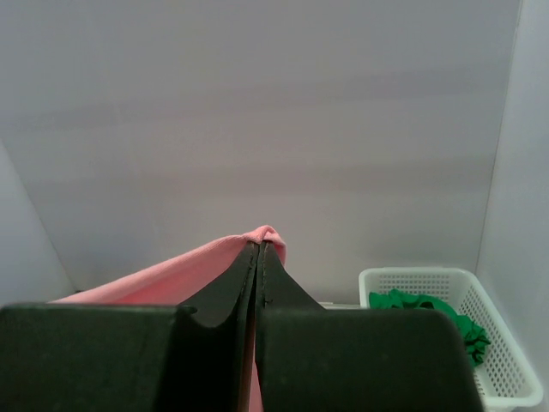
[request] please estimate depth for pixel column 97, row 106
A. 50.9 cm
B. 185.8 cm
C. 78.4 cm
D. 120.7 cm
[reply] C. 78.4 cm
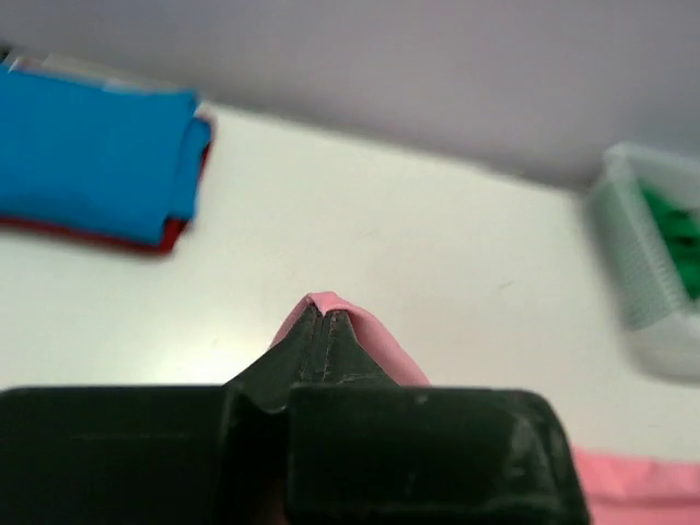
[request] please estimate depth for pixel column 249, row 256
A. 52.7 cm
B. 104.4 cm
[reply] A. 52.7 cm
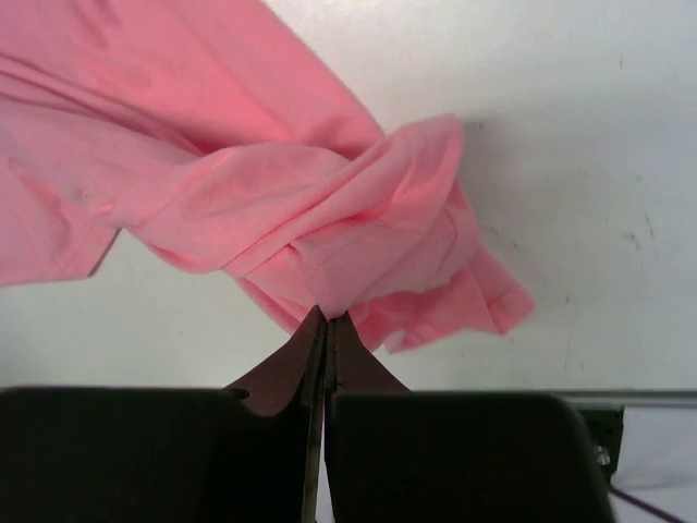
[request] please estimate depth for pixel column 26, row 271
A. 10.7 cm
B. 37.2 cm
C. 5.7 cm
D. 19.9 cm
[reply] B. 37.2 cm
